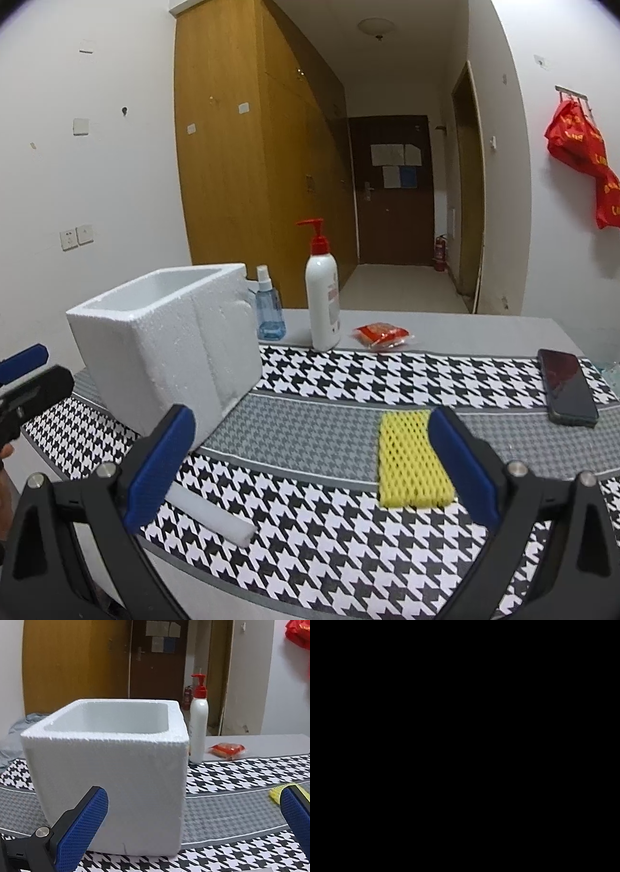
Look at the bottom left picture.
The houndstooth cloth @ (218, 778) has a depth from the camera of 41.1 cm.
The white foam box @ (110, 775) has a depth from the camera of 19.2 cm.
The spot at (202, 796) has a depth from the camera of 35.9 cm.
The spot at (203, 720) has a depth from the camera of 42.9 cm.
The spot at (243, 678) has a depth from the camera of 167.9 cm.
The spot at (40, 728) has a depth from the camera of 20.4 cm.
